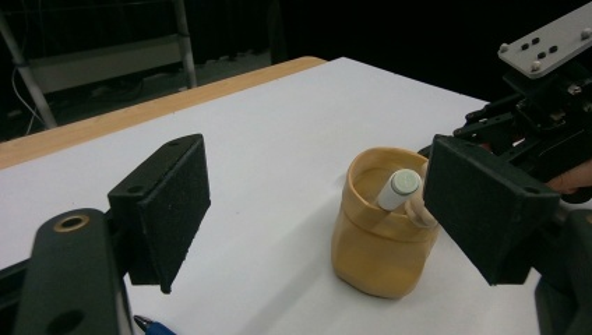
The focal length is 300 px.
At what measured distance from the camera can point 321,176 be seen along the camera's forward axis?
32.5 centimetres

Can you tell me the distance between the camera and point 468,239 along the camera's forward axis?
0.288 ft

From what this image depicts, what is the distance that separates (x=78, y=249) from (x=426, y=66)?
1.002 m

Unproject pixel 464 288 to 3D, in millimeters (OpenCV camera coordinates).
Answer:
(127, 91, 227)

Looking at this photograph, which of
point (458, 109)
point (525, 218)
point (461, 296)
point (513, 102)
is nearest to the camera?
point (525, 218)

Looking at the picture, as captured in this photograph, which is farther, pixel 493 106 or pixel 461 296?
pixel 493 106

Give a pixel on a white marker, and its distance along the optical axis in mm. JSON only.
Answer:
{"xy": [398, 189], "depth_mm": 127}

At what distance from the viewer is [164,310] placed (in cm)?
20.3

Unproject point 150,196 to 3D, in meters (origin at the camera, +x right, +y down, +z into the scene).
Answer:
(-0.035, 0.007, 0.071)

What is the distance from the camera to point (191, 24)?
2110mm

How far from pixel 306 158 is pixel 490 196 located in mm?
275

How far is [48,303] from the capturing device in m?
0.048

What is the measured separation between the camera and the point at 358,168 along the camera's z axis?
0.741ft

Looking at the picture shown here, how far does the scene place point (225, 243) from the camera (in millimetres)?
250

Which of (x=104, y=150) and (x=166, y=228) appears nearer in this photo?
(x=166, y=228)

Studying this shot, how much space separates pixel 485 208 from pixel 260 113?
1.227 ft

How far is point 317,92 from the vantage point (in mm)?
496

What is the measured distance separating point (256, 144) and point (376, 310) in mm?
228
